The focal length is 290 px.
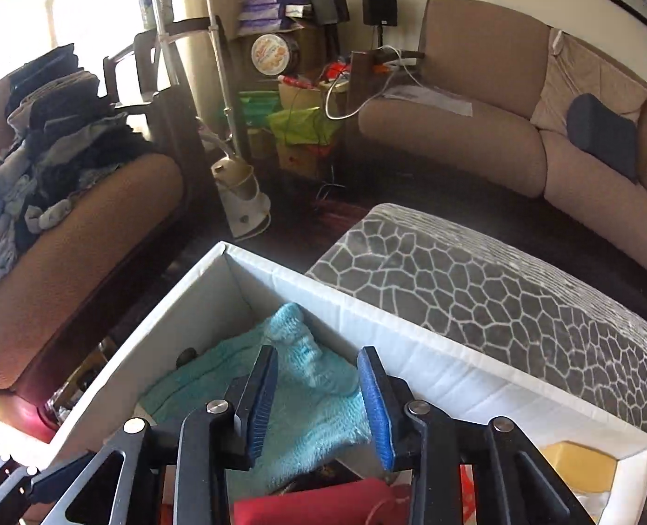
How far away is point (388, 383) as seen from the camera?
3.50 inches

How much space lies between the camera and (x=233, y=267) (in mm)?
207

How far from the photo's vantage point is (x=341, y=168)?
1.050 meters

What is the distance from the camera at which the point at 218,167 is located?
0.907 m

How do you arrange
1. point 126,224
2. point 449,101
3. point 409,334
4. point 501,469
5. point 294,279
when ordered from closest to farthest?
1. point 501,469
2. point 409,334
3. point 294,279
4. point 126,224
5. point 449,101

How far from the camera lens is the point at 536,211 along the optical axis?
0.664 metres

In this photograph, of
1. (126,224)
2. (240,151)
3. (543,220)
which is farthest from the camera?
(240,151)

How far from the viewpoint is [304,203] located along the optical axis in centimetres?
112.5

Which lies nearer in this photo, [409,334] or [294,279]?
[409,334]

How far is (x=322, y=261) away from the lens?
34.2 centimetres

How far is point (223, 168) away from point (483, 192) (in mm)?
847

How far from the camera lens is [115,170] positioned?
21.04 inches

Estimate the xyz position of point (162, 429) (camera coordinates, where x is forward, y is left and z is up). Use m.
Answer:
(0.065, 0.048, -0.050)

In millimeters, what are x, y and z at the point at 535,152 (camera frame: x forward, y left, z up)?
(638, -634, 339)

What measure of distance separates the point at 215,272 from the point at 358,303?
106 millimetres

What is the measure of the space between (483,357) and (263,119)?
4.384 feet

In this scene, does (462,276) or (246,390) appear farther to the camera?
(462,276)

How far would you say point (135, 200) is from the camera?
1.711 ft

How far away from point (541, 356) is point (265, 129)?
4.368 feet

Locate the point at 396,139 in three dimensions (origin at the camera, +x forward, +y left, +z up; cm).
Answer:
(80.7, -22.4, 38.2)

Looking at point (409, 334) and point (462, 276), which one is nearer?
point (409, 334)

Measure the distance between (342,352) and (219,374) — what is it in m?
0.096

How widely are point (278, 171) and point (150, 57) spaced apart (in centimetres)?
81.3
